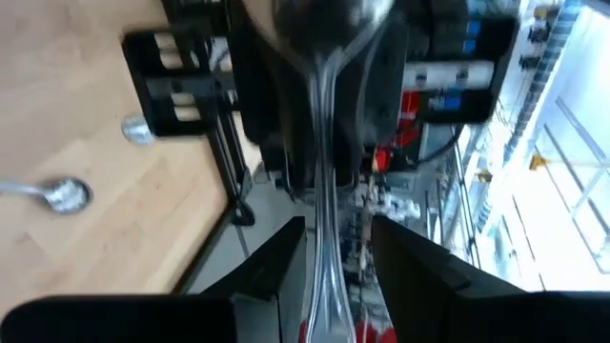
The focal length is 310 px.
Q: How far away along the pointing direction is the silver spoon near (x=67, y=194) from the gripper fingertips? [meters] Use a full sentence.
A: The approach-axis offset between the TCP and the silver spoon near (x=67, y=194) is 0.20 m.
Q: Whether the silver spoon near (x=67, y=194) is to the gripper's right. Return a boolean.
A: False
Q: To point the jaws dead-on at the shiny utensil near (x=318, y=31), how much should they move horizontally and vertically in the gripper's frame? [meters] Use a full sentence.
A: The sideways and vertical offset from the gripper's axis to the shiny utensil near (x=318, y=31) is 0.01 m to the left and 0.06 m up.
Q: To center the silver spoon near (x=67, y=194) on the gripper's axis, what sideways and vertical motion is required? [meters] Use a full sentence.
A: To line the gripper up with the silver spoon near (x=67, y=194) in its own frame, it should move 0.27 m to the left and 0.08 m down.
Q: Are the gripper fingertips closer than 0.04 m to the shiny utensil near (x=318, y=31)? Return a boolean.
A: False
